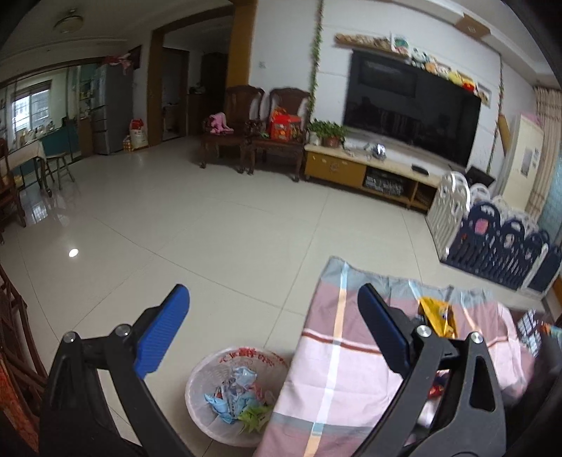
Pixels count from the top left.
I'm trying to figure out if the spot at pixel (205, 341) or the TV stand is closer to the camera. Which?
The spot at pixel (205, 341) is closer to the camera.
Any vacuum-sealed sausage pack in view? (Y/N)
N
